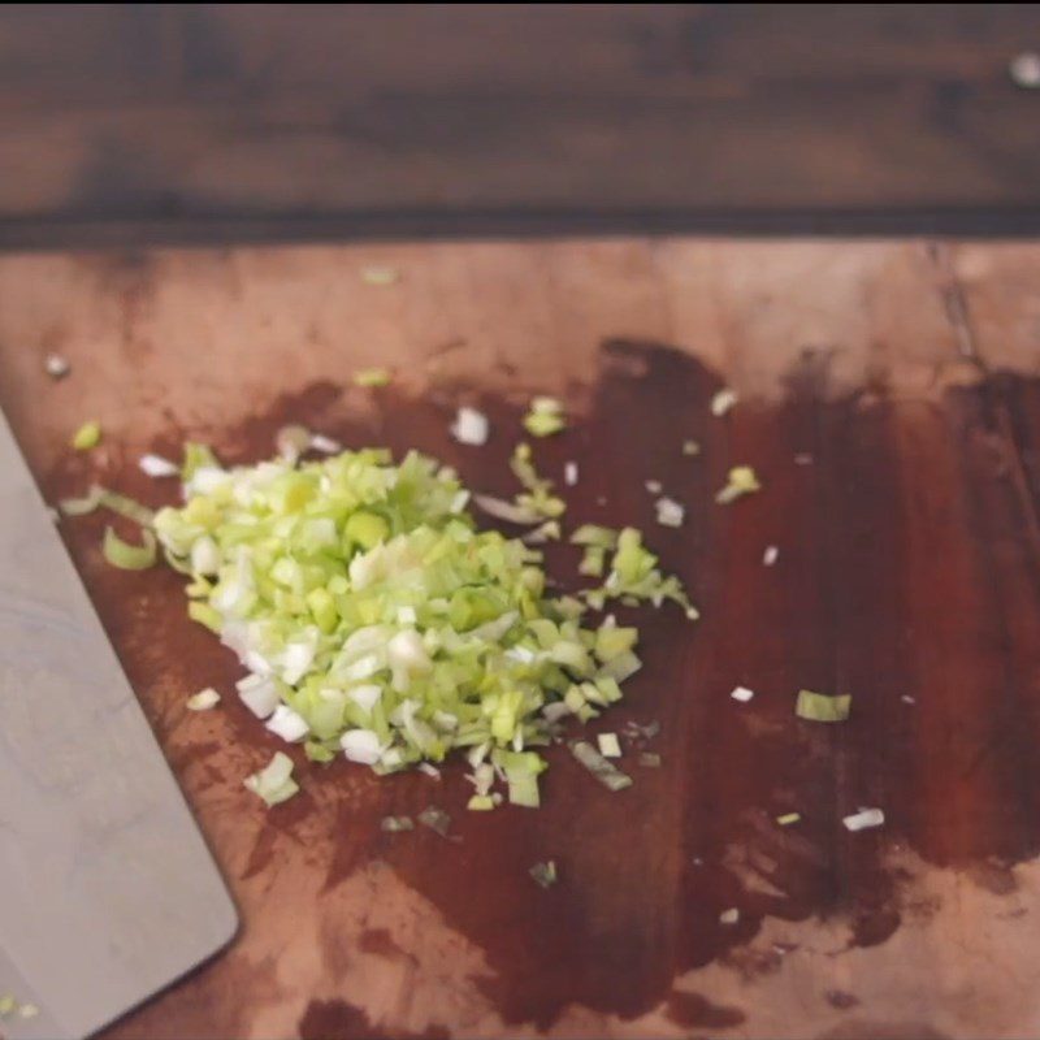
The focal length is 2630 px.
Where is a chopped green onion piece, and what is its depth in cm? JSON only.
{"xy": [107, 503], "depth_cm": 51.6}
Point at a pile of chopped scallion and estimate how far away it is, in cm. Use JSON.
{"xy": [395, 610], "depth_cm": 47.4}
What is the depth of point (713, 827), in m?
0.46
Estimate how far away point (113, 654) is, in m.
0.48
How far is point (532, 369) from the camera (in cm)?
55.3
